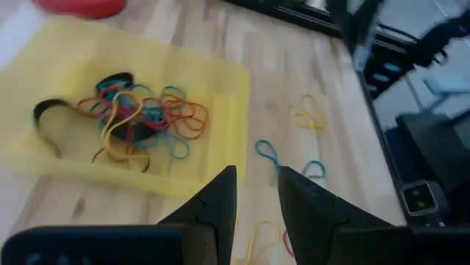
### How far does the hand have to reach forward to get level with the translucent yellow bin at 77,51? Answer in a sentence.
The forward offset of the translucent yellow bin at 77,51 from the gripper's fingertips along the gripper's pointing direction is 245 mm.

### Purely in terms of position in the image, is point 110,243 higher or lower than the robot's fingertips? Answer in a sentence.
In the image, point 110,243 appears lower than the robot's fingertips.

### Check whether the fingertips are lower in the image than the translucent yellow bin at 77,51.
Yes.

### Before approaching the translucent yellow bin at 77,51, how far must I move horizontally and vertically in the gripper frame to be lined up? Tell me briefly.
Move 230 mm left and 52 mm up.

